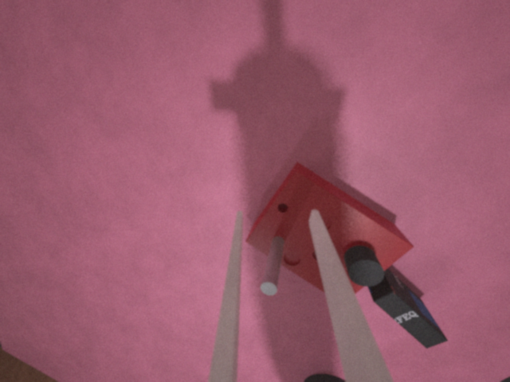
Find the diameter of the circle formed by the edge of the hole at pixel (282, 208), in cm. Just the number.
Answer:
1
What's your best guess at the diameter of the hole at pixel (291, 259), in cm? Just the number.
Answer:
2
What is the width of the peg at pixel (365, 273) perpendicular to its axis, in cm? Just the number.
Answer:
3
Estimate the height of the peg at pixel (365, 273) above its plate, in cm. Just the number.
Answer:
2
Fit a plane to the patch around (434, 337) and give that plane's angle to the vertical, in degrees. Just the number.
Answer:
90
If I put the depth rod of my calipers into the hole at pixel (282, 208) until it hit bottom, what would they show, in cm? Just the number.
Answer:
1
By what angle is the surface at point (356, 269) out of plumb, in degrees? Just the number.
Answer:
90
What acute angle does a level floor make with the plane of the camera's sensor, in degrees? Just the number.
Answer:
24
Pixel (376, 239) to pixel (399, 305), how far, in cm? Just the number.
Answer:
7
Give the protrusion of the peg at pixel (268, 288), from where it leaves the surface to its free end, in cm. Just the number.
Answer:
7
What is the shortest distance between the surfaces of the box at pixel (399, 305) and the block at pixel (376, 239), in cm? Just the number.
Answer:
1
